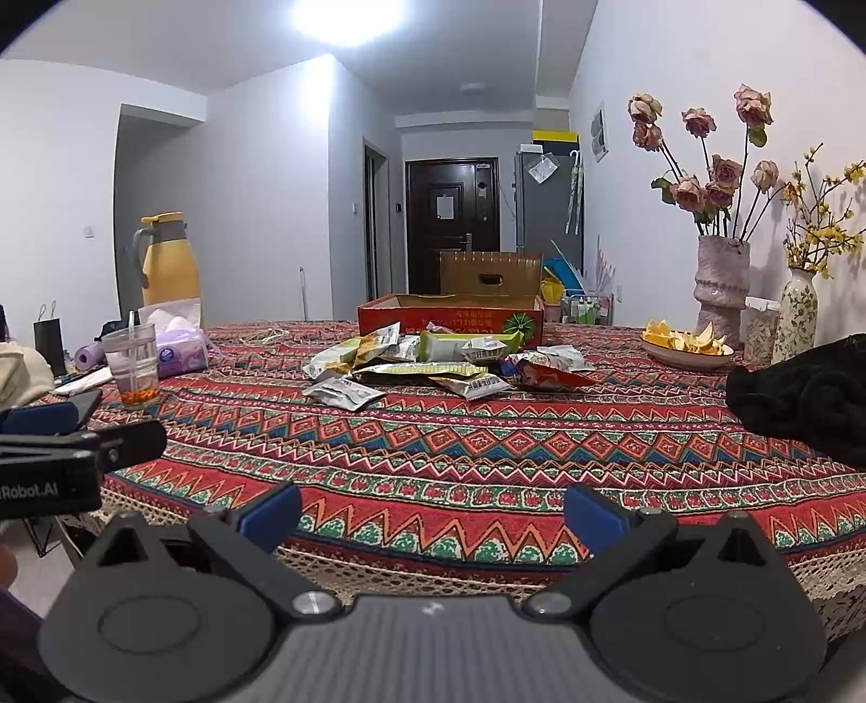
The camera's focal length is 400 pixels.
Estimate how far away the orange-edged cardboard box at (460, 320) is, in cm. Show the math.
True span ≈ 32.1 cm
Endpoints: (358, 318), (543, 322)
Apparent span = sqrt((543 - 358)^2 + (322 - 318)^2) = 185 px
Distance = focal length * true span / apparent span = 400 * 32.1 / 185 = 69.4 cm
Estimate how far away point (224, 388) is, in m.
0.517
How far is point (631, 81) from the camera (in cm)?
126.7
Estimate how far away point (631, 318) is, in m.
1.757
